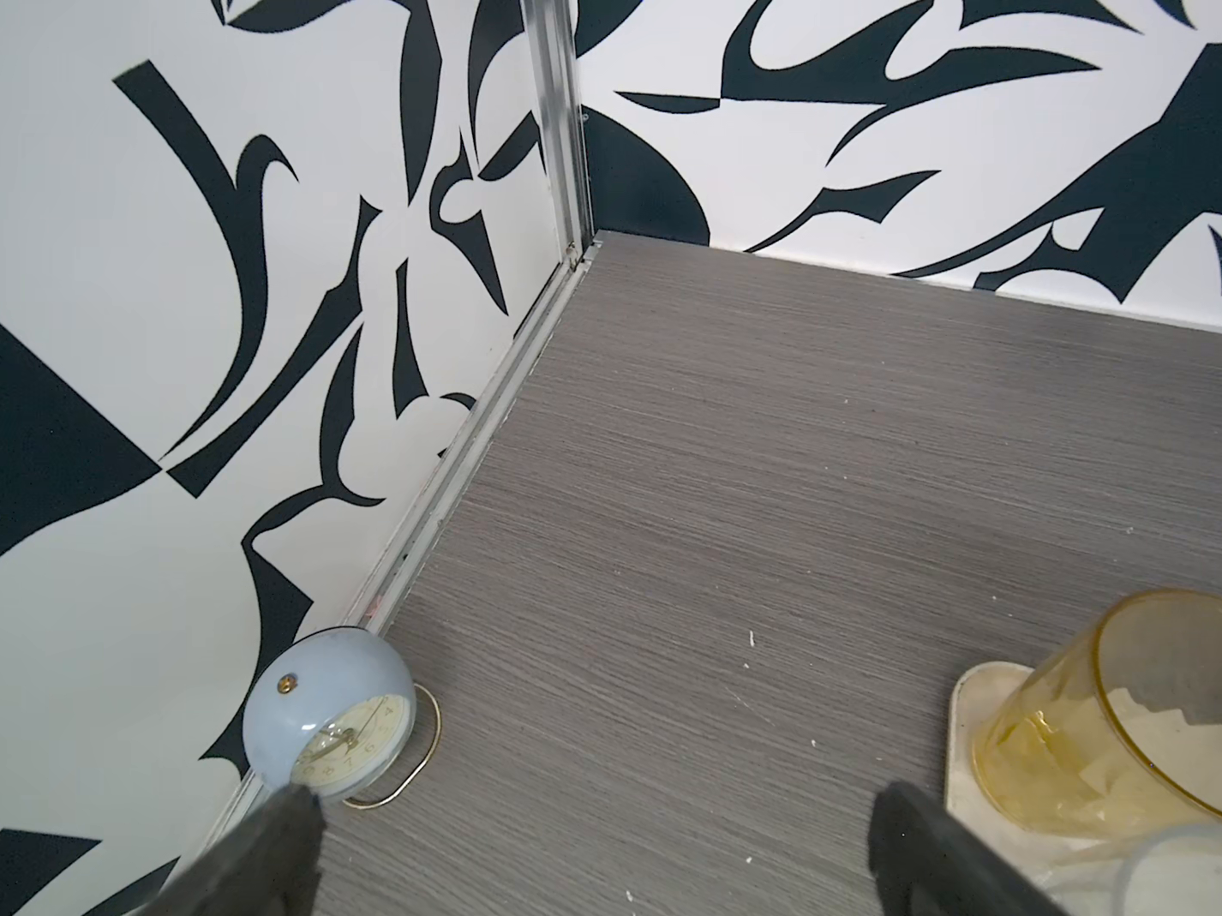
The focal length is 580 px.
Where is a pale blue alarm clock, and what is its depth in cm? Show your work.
Position in the image: (332, 697)
Edges: (274, 660), (384, 770)
Span in pixels = sqrt((384 - 274)**2 + (770 - 660)**2) = 156 px
Actual span ~ 8.5 cm
Depth = focal length * actual span / span in pixels = 580 * 8.5 / 156 = 31.6 cm
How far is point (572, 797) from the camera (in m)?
0.338
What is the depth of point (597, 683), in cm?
37.2
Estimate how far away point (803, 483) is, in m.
0.434
